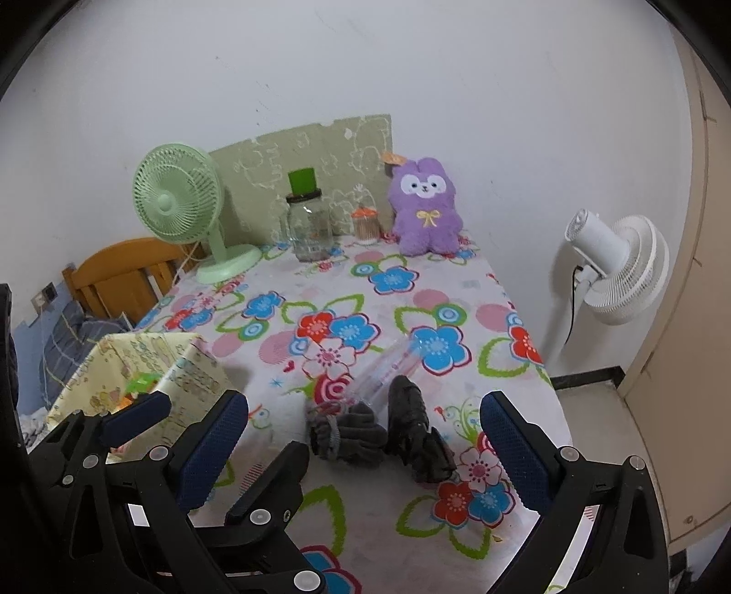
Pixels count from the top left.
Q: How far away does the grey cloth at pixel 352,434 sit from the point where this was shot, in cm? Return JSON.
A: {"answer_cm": 21.3}
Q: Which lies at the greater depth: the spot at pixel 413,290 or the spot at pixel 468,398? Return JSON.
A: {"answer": "spot at pixel 413,290"}
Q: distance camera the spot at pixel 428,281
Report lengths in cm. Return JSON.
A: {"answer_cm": 45.1}
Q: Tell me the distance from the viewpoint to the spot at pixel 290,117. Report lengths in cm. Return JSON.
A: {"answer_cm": 51.2}
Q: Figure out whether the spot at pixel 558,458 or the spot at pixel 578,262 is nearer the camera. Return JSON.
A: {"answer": "spot at pixel 558,458"}
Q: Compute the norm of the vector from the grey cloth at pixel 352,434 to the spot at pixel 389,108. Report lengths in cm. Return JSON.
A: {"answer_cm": 61.3}
